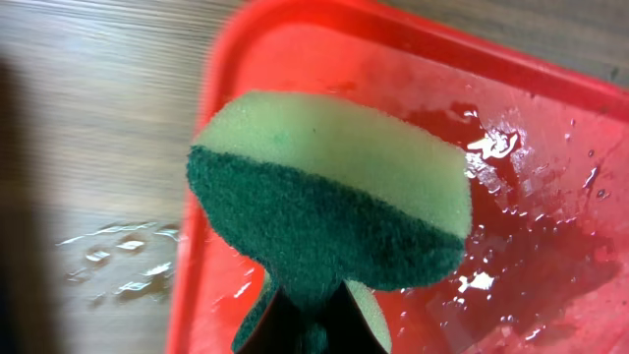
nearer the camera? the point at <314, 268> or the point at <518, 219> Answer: the point at <314, 268>
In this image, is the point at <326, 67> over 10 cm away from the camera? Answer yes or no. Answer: yes
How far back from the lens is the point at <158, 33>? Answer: 15.2 cm
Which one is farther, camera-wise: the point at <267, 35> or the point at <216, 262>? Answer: the point at <216, 262>
